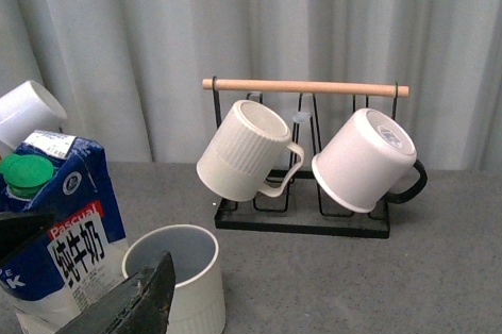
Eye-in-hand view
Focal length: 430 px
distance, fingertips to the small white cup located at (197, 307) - 301 mm
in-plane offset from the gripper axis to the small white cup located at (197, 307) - 103 mm to the left and 219 mm down
